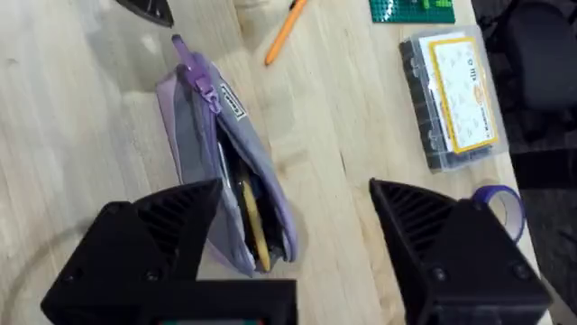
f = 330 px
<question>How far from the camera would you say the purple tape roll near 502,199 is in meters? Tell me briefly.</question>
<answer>In camera coordinates, the purple tape roll near 502,199 has a depth of 0.526 meters.</answer>
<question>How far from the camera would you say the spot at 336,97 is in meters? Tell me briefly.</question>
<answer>In camera coordinates, the spot at 336,97 has a depth of 0.431 meters.</answer>
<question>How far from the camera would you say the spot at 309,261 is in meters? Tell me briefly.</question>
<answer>In camera coordinates, the spot at 309,261 has a depth of 0.395 meters.</answer>
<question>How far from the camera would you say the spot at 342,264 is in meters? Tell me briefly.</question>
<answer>In camera coordinates, the spot at 342,264 has a depth of 0.412 meters.</answer>
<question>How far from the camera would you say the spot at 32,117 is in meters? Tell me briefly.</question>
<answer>In camera coordinates, the spot at 32,117 has a depth of 0.302 meters.</answer>
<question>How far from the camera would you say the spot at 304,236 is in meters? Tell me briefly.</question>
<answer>In camera coordinates, the spot at 304,236 has a depth of 0.395 meters.</answer>
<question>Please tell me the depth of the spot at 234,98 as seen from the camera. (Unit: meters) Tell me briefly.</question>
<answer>The distance between the lens and the spot at 234,98 is 0.320 meters.</answer>
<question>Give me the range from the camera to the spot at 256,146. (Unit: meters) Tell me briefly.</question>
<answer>Relative to the camera, the spot at 256,146 sits at a depth of 0.310 meters.</answer>
